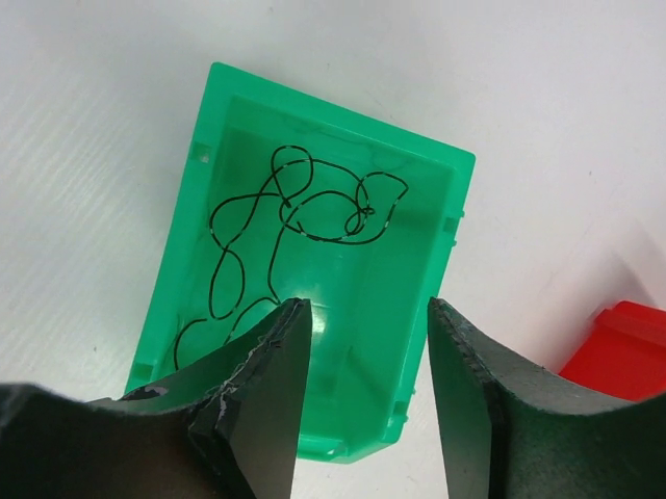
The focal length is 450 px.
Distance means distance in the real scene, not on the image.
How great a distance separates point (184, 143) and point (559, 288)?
0.267 metres

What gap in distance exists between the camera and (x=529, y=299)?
311mm

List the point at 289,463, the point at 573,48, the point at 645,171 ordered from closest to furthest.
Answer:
the point at 289,463 → the point at 573,48 → the point at 645,171

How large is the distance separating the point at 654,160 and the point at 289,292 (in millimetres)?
295

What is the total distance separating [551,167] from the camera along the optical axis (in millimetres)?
304

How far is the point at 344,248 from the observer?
0.269 metres

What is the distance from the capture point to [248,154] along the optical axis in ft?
0.802

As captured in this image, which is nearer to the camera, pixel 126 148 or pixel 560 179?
pixel 126 148

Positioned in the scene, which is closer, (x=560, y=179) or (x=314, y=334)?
(x=314, y=334)

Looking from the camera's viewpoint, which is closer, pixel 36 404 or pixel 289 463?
pixel 36 404

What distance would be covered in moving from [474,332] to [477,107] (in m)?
0.218

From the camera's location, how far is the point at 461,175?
0.202 meters

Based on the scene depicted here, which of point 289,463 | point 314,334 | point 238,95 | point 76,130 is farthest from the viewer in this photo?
point 314,334

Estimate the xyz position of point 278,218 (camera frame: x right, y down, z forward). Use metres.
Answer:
(-0.030, -0.017, 0.257)

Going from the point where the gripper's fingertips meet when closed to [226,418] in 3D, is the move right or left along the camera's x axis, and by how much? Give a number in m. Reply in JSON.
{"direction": "left", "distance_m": 0.027}

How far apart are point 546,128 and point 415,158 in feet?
0.508

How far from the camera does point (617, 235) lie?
12.83 inches

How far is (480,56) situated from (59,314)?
28.3 centimetres

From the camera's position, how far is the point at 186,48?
0.789 ft

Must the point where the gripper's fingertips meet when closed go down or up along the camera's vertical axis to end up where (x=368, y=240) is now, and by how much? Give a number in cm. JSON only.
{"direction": "up", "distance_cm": 2.5}

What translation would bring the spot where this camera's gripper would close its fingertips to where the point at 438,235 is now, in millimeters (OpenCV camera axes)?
(37, -27, 56)

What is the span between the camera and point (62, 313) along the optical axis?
0.241 metres

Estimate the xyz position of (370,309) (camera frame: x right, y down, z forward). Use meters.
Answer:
(0.022, 0.034, 0.257)

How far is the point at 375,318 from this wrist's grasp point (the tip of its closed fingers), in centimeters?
10.1

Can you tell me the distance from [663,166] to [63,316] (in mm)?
417

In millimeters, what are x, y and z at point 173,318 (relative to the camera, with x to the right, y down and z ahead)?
(-62, 27, 182)

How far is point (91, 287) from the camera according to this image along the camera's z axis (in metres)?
0.243
